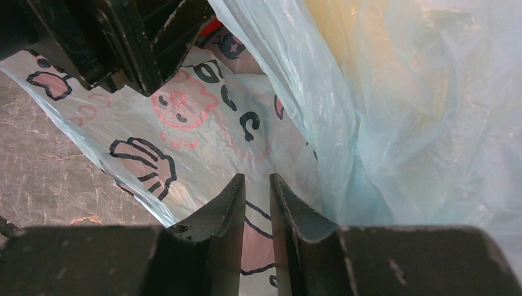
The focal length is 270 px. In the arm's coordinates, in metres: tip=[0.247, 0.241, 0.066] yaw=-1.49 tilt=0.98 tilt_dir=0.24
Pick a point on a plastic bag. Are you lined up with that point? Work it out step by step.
Plastic bag: at (426, 55)
Where the gripper would land, going straight down: (267, 177)
Offset right in the image ≈ 0.095 m
Offset up in the image ≈ 0.070 m
Image right, in the arm's axes = (cos(yaw), sin(yaw)) = (cos(-1.49), sin(-1.49)) = (0.081, -0.997)
Image up, in the arm's axes = (-sin(yaw), cos(yaw)) = (0.997, 0.081)
Move = offset right · image right + offset up · image up = 0.095 · (0.081, -0.997) + 0.070 · (0.997, 0.081) = (0.077, -0.089) m
New position = tip + move = (0.247, 0.241) + (0.077, -0.089) = (0.324, 0.152) m
Length of the move = √(0.077² + (-0.089)²) = 0.118 m
Lined up (within 0.02 m)? 0.118 ≥ 0.02, so no
